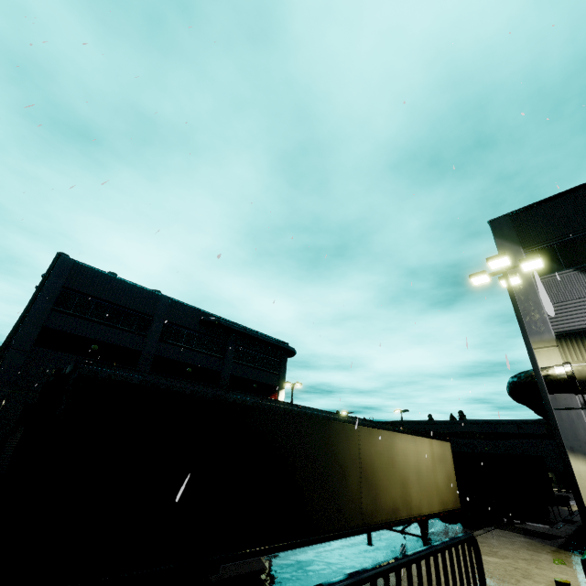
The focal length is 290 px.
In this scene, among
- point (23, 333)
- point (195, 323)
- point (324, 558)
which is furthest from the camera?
point (195, 323)

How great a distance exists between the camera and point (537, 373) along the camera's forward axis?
9938mm

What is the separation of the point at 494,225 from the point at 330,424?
49.2ft

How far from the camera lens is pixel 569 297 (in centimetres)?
1299

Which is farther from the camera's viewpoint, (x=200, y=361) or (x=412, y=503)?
(x=200, y=361)

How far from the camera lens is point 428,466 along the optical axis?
1150cm

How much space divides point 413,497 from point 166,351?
22.8 metres

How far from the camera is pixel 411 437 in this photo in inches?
440

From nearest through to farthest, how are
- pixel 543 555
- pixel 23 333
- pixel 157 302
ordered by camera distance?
pixel 543 555 → pixel 23 333 → pixel 157 302

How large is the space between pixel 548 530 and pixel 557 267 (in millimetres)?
13578

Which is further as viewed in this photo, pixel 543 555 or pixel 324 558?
pixel 543 555

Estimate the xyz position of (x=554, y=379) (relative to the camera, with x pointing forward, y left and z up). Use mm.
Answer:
(11148, -9946, -3292)

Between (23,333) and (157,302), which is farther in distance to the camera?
(157,302)

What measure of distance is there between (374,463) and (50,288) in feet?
80.7

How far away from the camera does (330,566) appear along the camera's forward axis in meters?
8.95

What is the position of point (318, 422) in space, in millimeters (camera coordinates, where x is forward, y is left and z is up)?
(7797, -670, -3448)

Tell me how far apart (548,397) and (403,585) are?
7128 millimetres

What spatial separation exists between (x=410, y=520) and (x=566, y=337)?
10.1m

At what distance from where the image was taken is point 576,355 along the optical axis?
39.8ft

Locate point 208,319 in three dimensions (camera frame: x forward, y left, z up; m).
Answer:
(29.56, 8.55, -2.63)

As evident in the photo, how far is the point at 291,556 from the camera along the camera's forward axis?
9.55 metres

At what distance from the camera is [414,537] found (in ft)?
42.4

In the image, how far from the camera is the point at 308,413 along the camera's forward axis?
25.0ft
